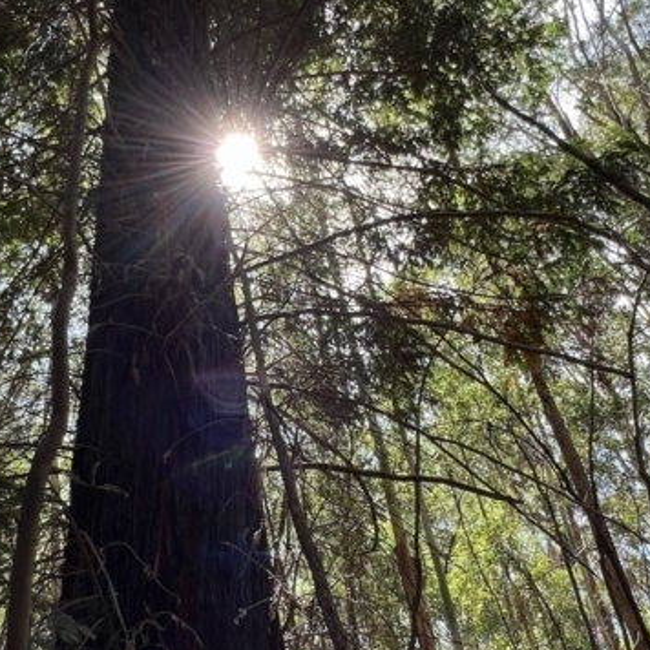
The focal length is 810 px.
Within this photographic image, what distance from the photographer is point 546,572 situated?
4.50 meters

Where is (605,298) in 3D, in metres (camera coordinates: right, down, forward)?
(0.94, -0.09, 2.89)

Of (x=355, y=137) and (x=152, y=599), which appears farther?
(x=355, y=137)

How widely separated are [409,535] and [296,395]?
63.3 inches

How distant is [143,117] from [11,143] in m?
0.53

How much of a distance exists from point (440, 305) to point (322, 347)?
40 cm

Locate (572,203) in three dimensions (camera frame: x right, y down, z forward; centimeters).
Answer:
(77, -39, 265)

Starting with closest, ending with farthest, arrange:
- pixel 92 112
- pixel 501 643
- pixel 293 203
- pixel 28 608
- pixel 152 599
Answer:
pixel 28 608
pixel 152 599
pixel 92 112
pixel 293 203
pixel 501 643

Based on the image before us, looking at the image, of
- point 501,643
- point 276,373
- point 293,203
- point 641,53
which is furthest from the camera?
point 641,53

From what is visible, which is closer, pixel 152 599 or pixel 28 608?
pixel 28 608

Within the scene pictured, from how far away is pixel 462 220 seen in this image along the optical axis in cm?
270

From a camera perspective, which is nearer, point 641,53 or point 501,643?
point 501,643

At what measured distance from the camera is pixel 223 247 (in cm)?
214

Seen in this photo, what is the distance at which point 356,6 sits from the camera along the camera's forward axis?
2948mm

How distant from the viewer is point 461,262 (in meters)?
2.79

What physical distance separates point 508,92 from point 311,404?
62.2 inches

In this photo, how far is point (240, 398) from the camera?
188cm

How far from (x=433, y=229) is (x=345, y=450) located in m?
0.77

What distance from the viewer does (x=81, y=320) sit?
8.07 feet

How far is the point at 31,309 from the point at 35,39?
101 cm

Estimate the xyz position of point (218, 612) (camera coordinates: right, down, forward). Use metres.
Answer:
(-0.22, 0.58, 1.63)

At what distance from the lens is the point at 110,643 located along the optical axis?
4.64 feet

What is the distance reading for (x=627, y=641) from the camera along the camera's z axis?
5.26 feet
